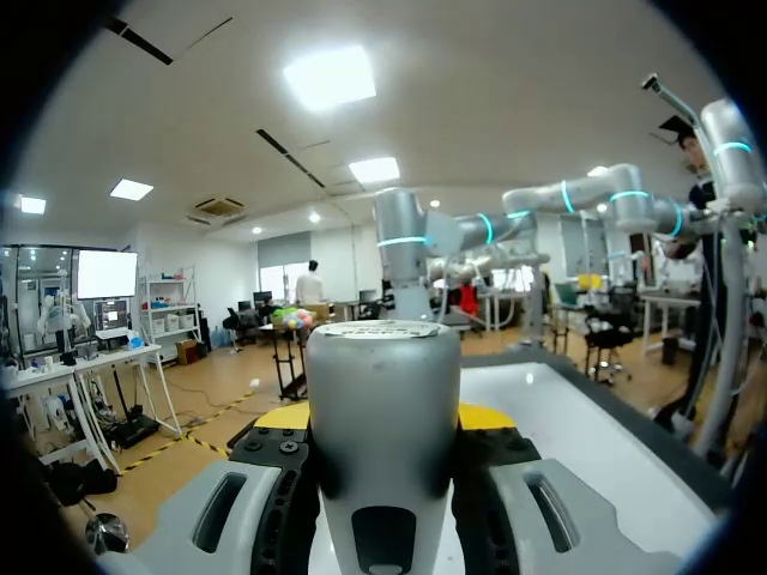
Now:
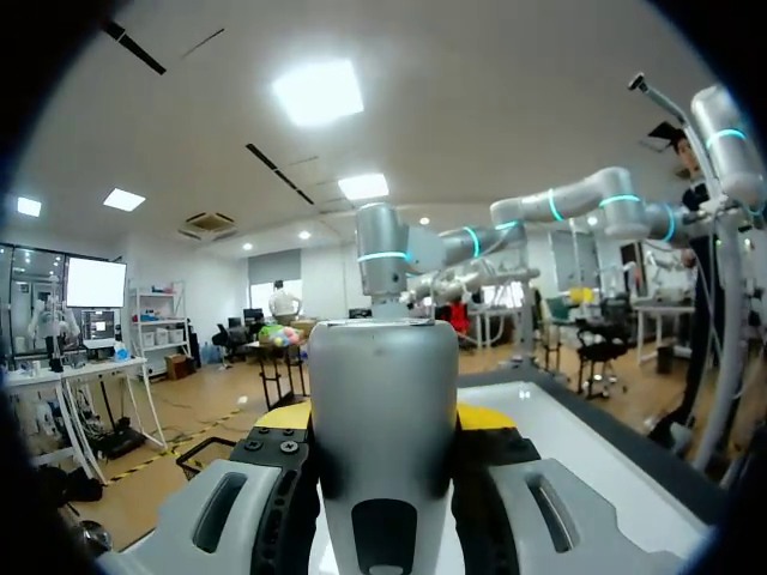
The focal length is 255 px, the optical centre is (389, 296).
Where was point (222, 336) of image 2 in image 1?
[232, 319]
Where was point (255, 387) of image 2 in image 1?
[268, 369]
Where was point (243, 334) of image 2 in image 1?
[253, 317]
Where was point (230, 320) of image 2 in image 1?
[240, 303]
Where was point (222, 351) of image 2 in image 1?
[232, 335]
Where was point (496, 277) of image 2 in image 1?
[508, 261]
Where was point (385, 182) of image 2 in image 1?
[396, 165]
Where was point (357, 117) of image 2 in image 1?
[370, 103]
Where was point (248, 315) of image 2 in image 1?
[258, 298]
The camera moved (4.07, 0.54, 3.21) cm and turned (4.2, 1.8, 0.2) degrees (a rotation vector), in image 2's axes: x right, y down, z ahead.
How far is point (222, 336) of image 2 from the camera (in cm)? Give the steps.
Same point in image 1: (232, 319)
Lens distortion: too large to triangulate
Depth by eye ≈ 402.6 cm
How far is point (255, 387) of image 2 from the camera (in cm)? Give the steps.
Same point in image 1: (268, 369)
Lens distortion: too large to triangulate
Depth by eye ≈ 296.5 cm
